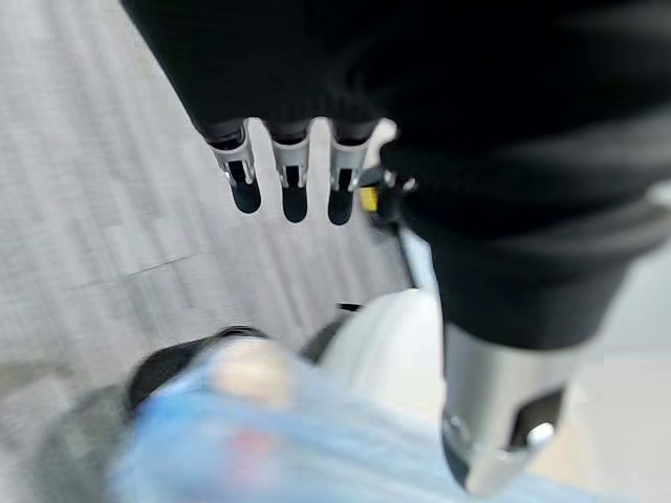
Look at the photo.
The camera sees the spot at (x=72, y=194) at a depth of 587 millimeters.
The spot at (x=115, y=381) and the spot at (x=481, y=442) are 686 millimeters apart.
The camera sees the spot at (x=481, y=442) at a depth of 81 millimeters.
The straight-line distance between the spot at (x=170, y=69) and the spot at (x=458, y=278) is 87 millimeters.
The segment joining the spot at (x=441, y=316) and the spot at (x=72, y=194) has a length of 730 millimeters.
